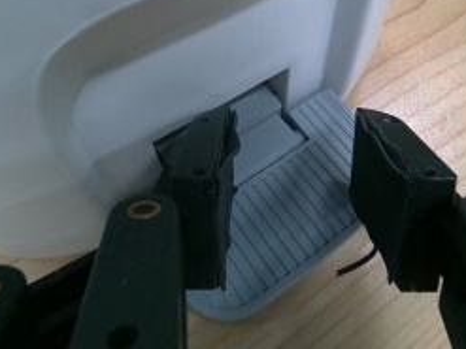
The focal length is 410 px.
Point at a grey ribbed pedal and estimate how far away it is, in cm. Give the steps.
Position in the image: (293, 221)
Edge pixels: (240, 185), (331, 250)
Apparent size = sqrt((331 - 240)^2 + (250 - 185)^2) = 112 px
Real size: about 2.6 cm
Distance from the camera = focal length * real size / apparent size = 410 * 2.6 / 112 = 9.5 cm
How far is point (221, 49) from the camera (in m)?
0.089
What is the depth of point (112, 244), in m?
0.060
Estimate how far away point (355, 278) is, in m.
0.107
